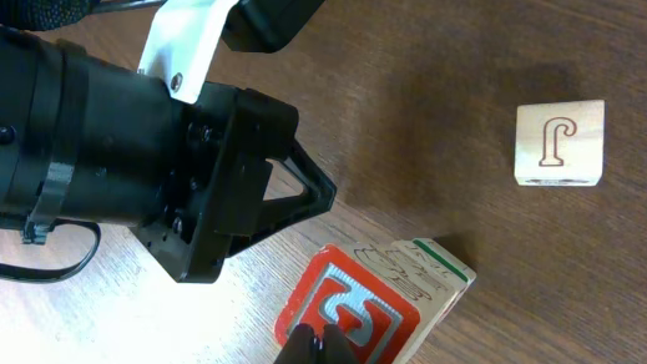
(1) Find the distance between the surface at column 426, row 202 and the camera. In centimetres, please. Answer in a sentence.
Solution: The depth of the surface at column 426, row 202 is 21.4 centimetres.
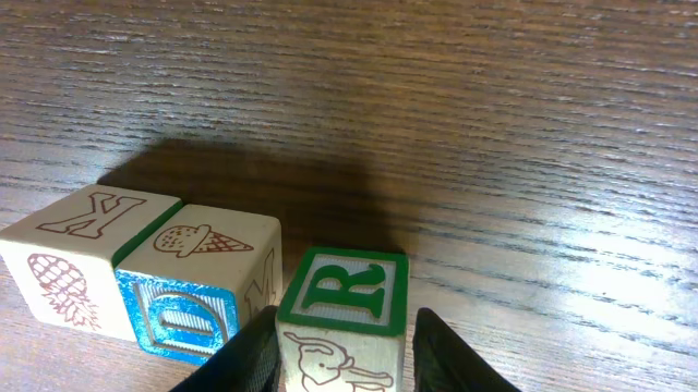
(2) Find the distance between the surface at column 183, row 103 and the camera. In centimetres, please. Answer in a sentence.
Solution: The depth of the surface at column 183, row 103 is 9.1 centimetres.
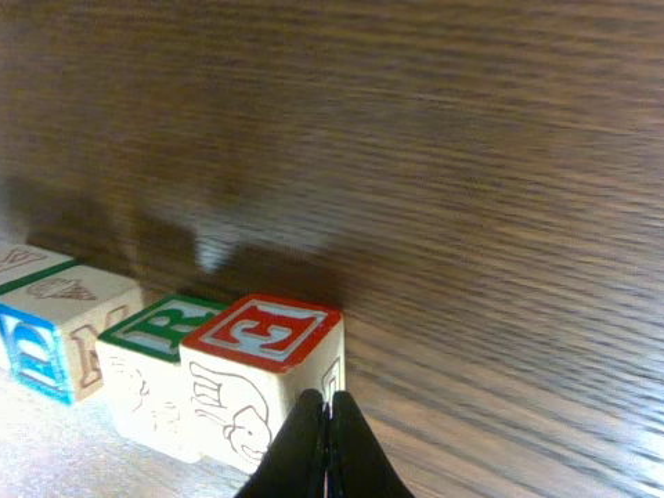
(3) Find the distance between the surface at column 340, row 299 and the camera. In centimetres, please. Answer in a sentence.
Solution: The depth of the surface at column 340, row 299 is 11.4 centimetres.
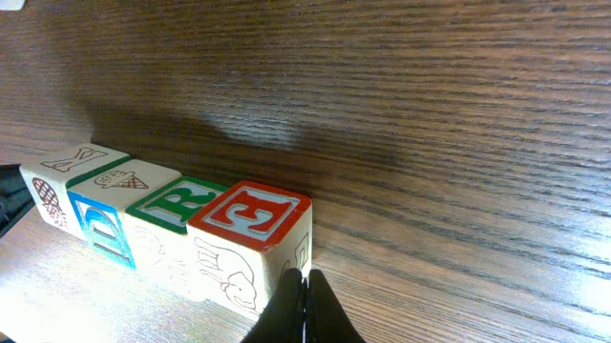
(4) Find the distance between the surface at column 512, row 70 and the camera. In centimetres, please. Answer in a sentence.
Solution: The depth of the surface at column 512, row 70 is 6.6 centimetres.
